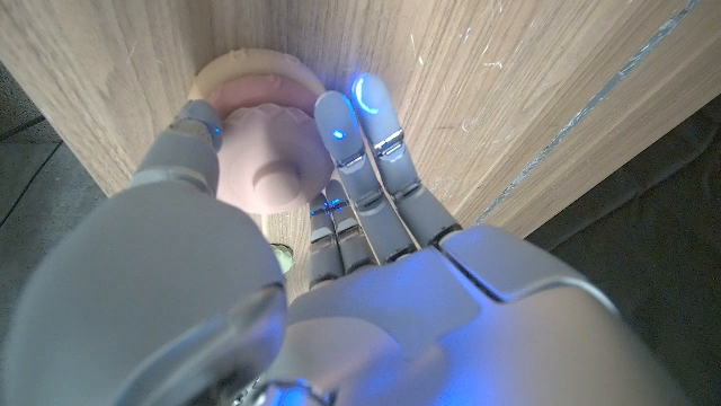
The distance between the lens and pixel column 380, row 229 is 11.1 centimetres.
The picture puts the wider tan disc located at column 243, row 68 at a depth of 12.9 centimetres.
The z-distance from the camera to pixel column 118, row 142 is 16.0 centimetres.
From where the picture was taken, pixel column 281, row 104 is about 13.1 centimetres away.
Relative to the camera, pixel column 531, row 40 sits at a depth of 19.3 centimetres.
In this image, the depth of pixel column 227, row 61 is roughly 13.2 centimetres.
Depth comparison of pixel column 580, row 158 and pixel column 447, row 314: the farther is pixel column 580, row 158.
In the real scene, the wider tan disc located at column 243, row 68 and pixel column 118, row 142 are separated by 10.1 centimetres, point to point.
